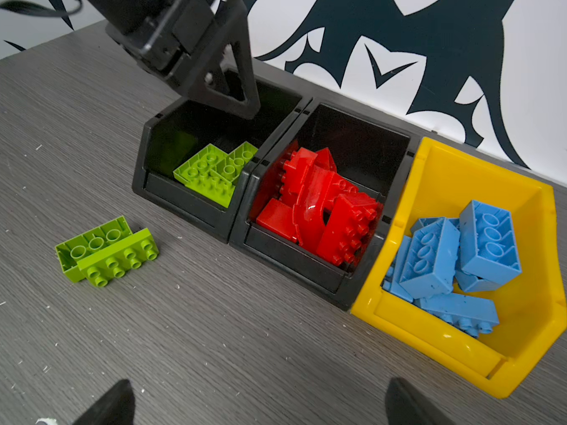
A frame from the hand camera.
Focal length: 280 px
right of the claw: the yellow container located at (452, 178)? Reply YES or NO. YES
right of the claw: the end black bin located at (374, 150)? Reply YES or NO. YES
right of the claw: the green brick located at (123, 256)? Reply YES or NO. NO
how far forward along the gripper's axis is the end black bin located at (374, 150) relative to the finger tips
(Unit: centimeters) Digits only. 25
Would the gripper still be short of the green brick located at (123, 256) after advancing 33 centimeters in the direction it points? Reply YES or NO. NO
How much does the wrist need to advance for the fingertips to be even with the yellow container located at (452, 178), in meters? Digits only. 0.21
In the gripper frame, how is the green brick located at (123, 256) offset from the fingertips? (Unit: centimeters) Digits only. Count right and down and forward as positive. -14, 5, 16
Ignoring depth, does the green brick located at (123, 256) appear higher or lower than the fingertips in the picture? higher
